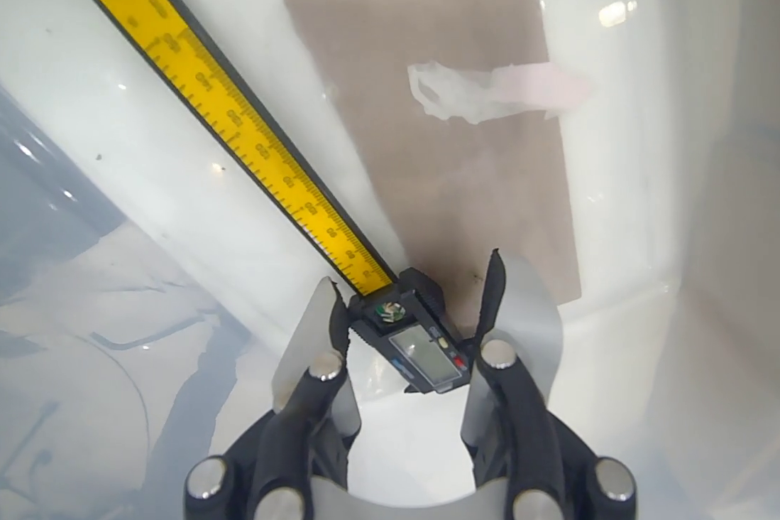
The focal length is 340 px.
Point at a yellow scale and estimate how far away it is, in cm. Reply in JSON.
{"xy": [137, 4], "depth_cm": 6.7}
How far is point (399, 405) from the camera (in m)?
0.19
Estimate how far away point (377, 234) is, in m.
0.12
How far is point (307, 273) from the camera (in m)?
0.13
